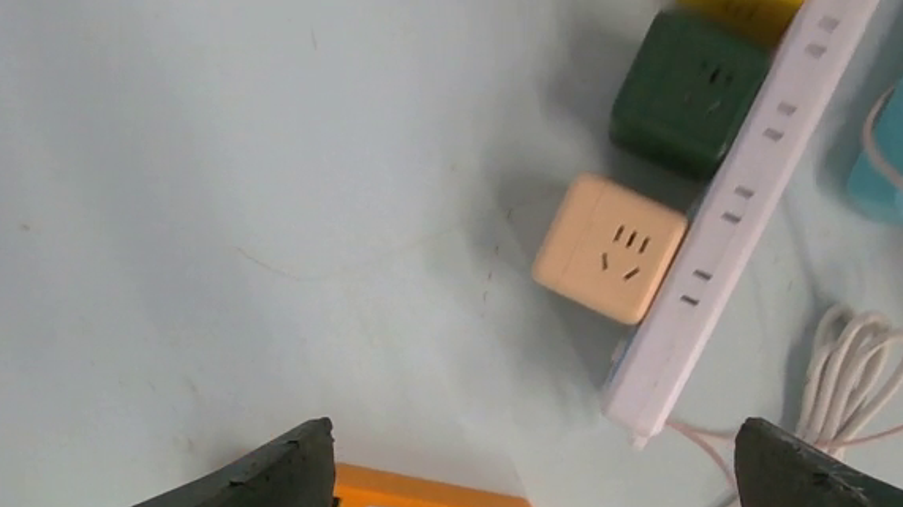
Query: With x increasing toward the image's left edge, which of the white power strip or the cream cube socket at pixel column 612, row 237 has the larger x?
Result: the cream cube socket
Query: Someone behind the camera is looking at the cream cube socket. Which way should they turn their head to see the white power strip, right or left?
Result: right
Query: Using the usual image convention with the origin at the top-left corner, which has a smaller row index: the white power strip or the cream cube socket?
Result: the white power strip
